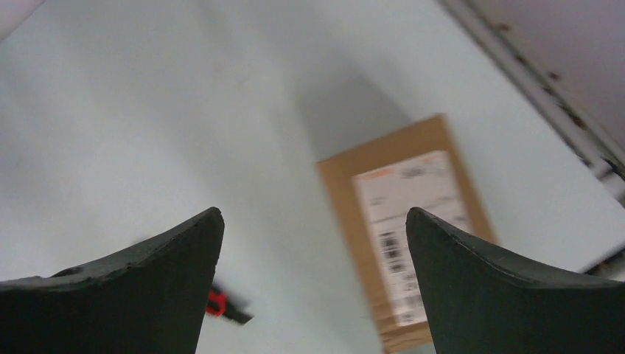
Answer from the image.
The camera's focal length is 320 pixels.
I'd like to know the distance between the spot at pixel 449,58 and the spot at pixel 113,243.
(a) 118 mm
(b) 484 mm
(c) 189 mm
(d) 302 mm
(b) 484 mm
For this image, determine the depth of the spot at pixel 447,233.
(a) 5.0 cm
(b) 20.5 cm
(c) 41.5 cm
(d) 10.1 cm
(d) 10.1 cm
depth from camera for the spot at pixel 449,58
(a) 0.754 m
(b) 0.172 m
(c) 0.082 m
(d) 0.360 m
(d) 0.360 m
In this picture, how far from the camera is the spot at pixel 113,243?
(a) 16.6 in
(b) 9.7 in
(a) 16.6 in
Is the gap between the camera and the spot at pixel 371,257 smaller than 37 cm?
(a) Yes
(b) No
(a) Yes
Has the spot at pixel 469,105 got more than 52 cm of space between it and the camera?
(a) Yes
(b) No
(b) No
